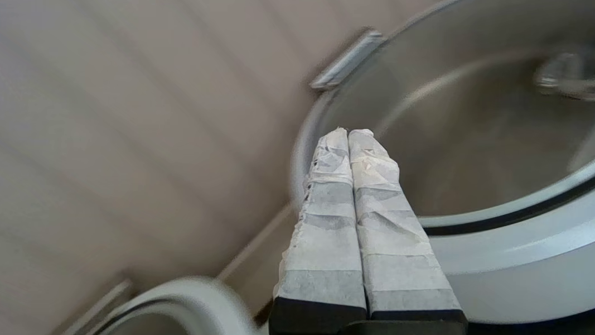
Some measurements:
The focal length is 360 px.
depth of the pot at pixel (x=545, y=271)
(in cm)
19.7 centimeters
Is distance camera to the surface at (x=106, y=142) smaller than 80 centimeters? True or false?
true
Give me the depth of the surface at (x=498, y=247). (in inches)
7.6 inches
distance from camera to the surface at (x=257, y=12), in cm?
43.4 centimeters
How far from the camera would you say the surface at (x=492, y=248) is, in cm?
19.6 centimeters
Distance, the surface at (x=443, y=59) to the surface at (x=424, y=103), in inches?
2.1 inches
